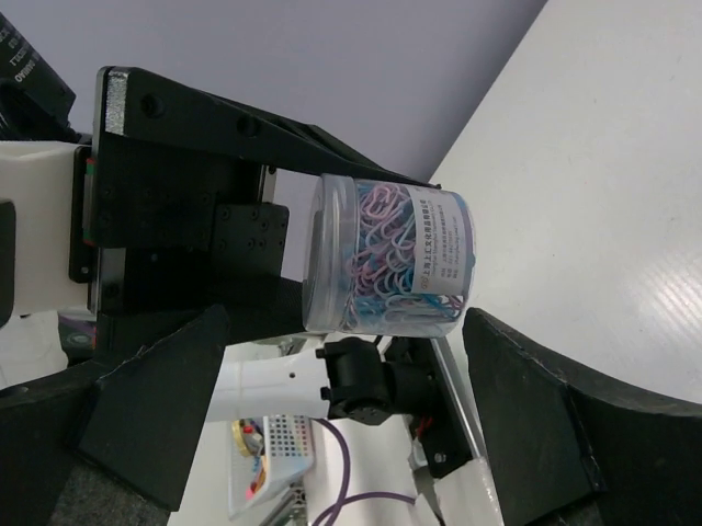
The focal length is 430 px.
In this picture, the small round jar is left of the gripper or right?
Right.

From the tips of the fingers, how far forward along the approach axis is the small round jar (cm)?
Roughly 0.7 centimetres.

